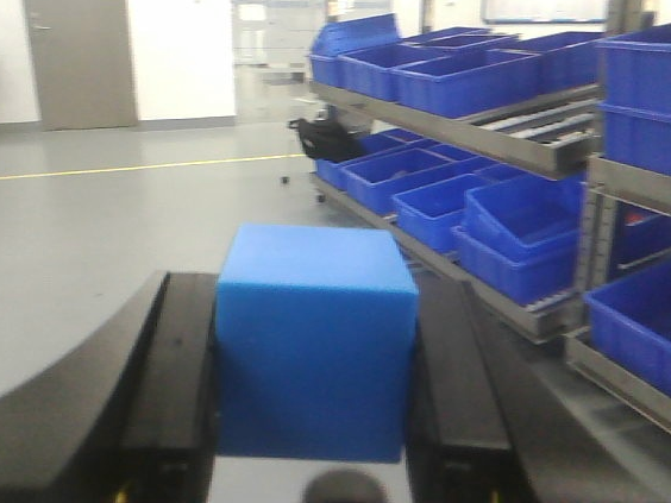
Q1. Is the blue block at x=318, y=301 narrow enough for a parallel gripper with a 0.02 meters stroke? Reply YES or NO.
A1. NO

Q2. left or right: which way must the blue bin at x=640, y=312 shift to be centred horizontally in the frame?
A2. left

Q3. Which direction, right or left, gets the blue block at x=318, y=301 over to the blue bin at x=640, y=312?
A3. right

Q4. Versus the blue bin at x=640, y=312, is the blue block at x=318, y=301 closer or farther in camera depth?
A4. closer

